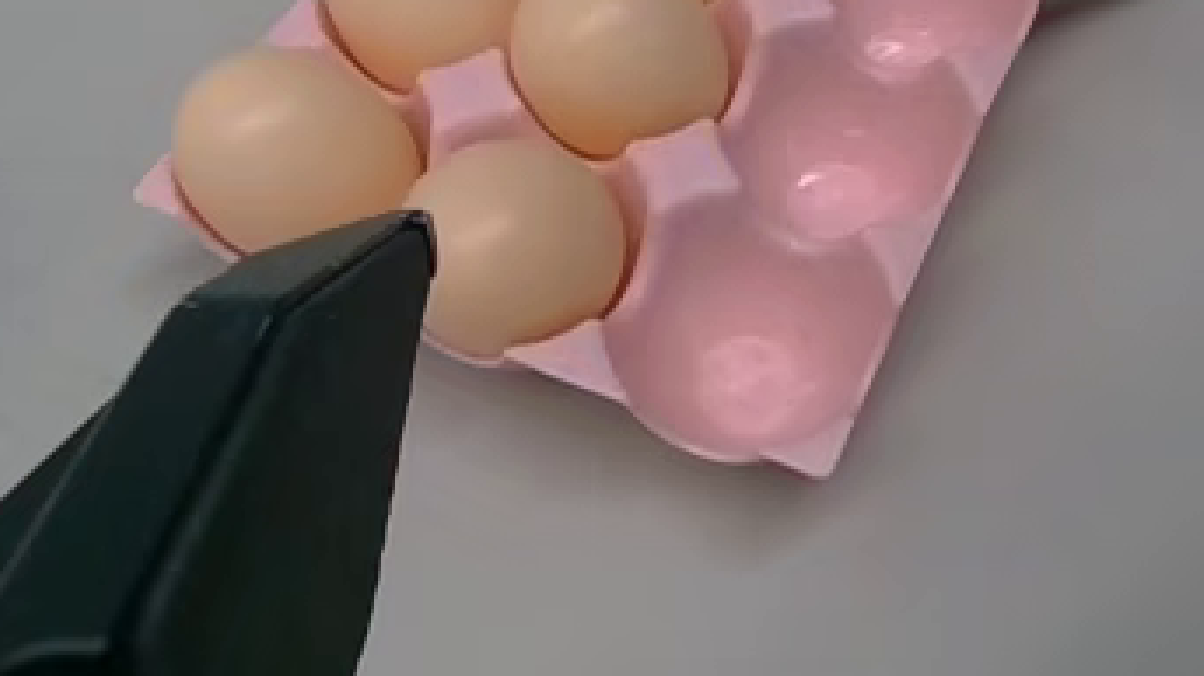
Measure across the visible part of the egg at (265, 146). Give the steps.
Physical size ~ 3.8 cm
Edge pixels: (177, 173), (392, 109)
Size in pixels = sqrt((392 - 177)**2 + (173 - 109)**2) = 224 px
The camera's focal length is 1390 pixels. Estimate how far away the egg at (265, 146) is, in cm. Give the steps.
Depth = focal length * physical size / size in pixels = 1390 * 3.8 / 224 = 23.6 cm
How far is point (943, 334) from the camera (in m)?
0.266
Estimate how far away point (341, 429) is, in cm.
8.2
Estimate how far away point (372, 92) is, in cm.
25.5
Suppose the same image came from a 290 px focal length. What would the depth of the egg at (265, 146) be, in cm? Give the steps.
Depth = focal length * physical size / size in pixels = 290 * 3.8 / 224 = 4.9 cm
